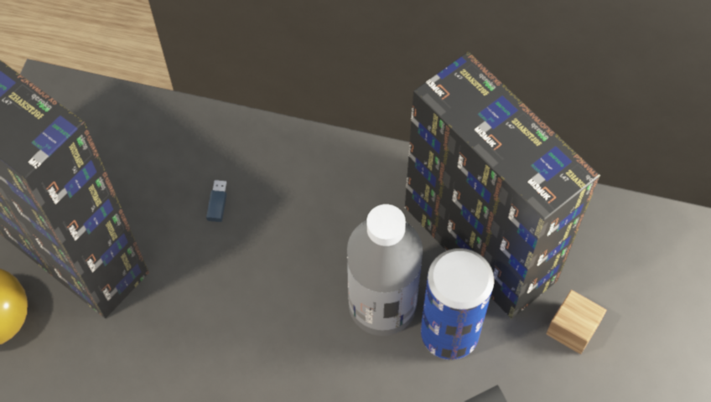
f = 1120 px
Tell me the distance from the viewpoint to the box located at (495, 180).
I'd say 87.4 centimetres.
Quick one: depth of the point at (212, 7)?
Roughly 149.8 centimetres from the viewpoint.
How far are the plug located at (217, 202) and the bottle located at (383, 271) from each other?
About 23.7 centimetres.
